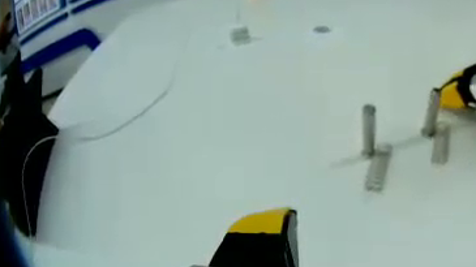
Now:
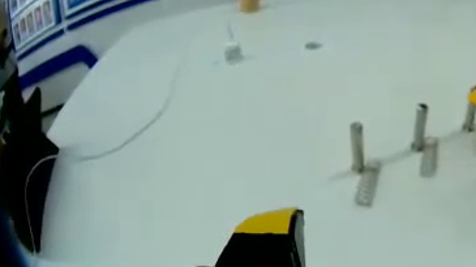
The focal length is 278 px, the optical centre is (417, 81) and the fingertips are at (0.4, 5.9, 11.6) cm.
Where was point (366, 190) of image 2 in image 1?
[376, 175]
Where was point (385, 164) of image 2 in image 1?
[396, 149]
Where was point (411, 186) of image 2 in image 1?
[421, 173]
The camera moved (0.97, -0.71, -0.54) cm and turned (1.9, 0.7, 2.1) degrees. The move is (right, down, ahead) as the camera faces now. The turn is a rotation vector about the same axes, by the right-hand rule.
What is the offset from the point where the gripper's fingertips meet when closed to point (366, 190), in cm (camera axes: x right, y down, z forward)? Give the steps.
Same point in image 1: (376, 175)
Lens distortion: small
Without the rotation = (376, 175) rotated by (-1.9, -0.7, -2.1) degrees = (376, 187)
Disparity in x = 376 - 366 = 10 px
Pixels from centre = 376 - 417 = -41 px
Depth = (focal length * move right - pixels from centre * move ahead) / disparity = (278 * 0.97 - (-41) * (-0.54)) / 10 = (269.66 - 22.14) / 10 = 247.52 / 10 = 24.8 cm
Right of the camera ≈ -4.9 cm
Down from the camera ≈ 10.5 cm
From the fingertips = (right, down, depth) - fingertips = (-4.9, 10.5, 24.8) - (0.4, 5.9, 11.6) = (-5.3, 4.6, 13.2) cm
Would the fingertips close on that exact spot? no
